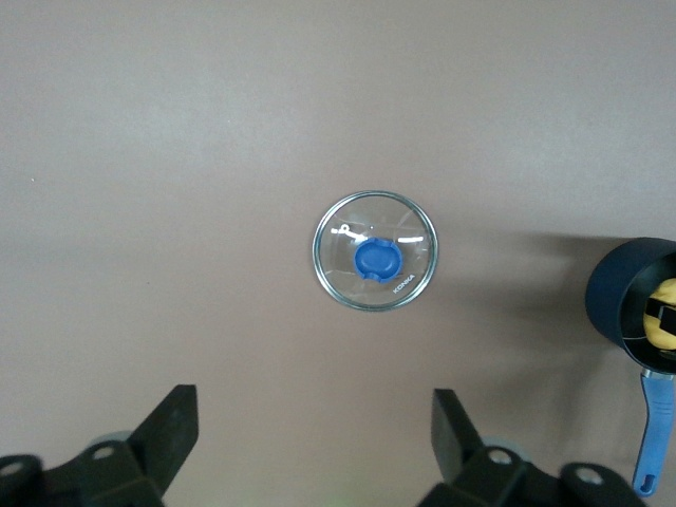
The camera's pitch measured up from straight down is 12°.
